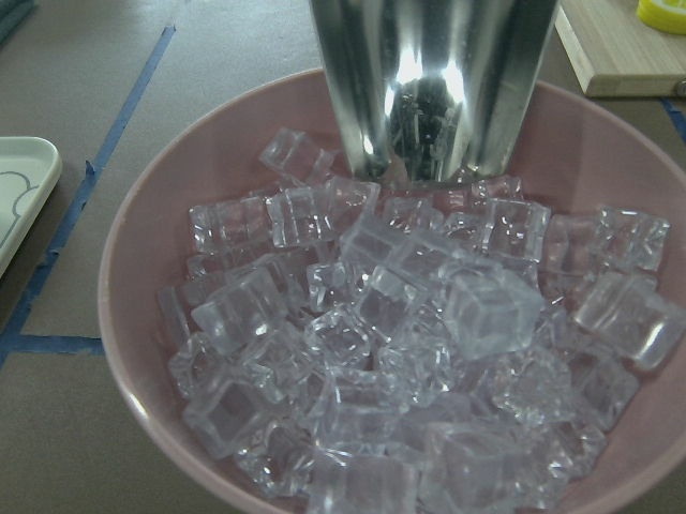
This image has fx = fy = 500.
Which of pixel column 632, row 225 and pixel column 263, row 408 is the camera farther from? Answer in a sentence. Pixel column 632, row 225, it's more distant.
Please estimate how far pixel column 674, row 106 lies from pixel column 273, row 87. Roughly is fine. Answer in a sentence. They're about 300 mm apart.
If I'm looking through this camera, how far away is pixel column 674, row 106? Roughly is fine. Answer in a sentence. The camera is 353 mm from pixel column 674, row 106.
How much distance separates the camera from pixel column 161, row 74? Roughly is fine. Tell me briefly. 408 mm, roughly.
